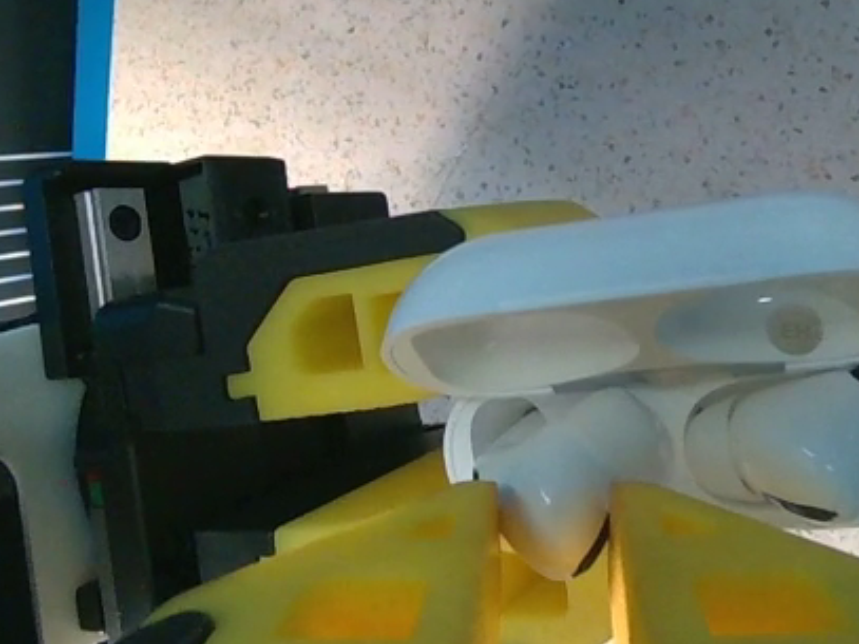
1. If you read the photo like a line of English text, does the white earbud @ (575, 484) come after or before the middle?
After
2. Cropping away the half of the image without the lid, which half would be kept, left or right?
Right
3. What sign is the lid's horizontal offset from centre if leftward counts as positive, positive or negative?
Negative
